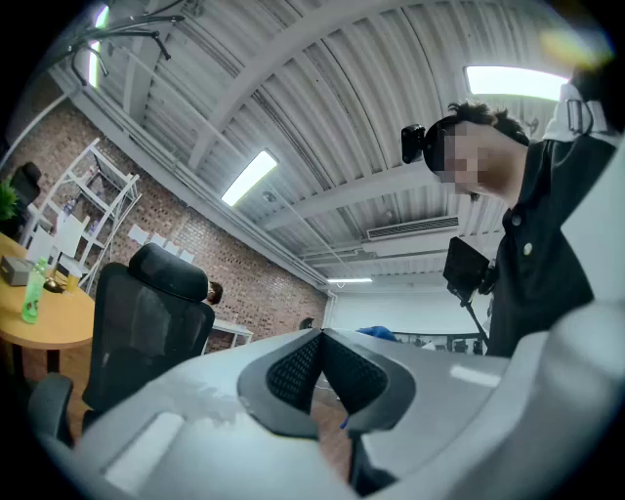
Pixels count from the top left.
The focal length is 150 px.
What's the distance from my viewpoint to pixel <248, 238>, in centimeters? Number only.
297.4
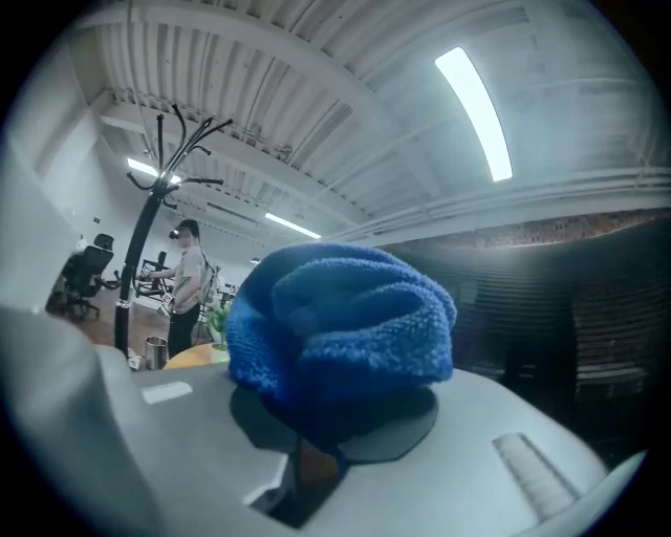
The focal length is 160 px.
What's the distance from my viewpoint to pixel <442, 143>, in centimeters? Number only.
128.9
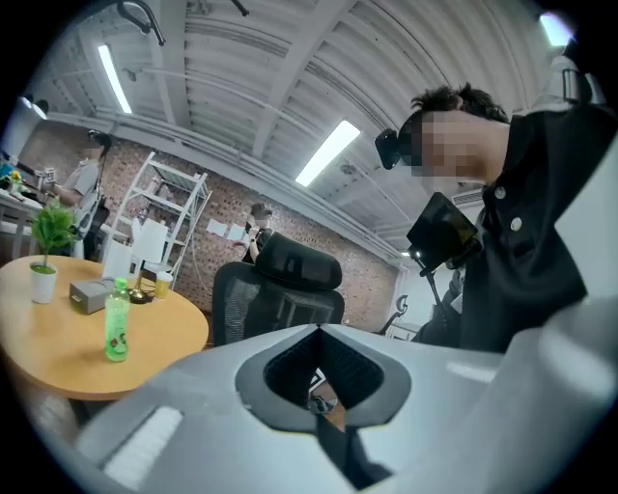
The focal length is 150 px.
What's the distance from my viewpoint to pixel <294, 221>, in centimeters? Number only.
283.6
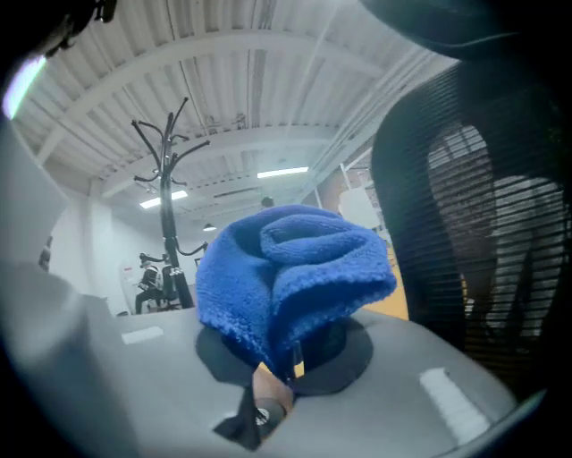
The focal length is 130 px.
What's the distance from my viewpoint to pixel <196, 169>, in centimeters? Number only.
272.5
